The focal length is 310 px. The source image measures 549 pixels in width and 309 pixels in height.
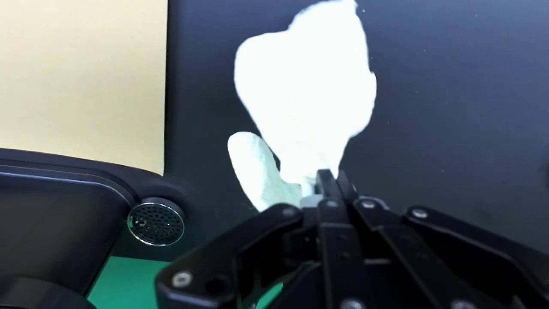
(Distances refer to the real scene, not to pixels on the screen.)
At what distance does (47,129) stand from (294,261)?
46.8 centimetres

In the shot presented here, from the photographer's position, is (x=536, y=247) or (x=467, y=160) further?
(x=536, y=247)

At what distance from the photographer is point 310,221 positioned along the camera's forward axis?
0.407ft

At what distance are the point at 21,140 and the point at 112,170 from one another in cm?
12.7

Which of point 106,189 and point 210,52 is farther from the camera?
point 106,189

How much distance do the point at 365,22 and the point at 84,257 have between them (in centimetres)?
46.2

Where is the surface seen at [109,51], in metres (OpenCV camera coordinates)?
(-0.209, -0.131, 0.395)

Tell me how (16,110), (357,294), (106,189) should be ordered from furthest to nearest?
(106,189), (16,110), (357,294)

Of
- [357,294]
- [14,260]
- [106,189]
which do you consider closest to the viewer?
[357,294]

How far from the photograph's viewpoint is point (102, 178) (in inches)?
19.11

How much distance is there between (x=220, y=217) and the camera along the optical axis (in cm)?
54.3

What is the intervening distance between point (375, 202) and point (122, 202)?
469 mm

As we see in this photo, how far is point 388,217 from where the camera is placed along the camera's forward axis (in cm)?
12.0

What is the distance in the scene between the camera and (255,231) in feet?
0.353

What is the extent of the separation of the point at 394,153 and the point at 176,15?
0.366 m

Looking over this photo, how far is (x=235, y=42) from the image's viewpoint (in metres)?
0.399

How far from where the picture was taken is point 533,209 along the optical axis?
0.559 meters

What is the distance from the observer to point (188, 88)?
0.427 metres

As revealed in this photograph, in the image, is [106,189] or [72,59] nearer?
[72,59]

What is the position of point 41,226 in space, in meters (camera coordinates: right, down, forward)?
(-0.302, 0.091, 0.406)

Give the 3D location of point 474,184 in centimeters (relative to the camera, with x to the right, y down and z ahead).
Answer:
(33.4, 4.7, 52.9)

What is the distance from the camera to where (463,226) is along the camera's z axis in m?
0.113

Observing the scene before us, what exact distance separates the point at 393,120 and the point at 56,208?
0.494 meters
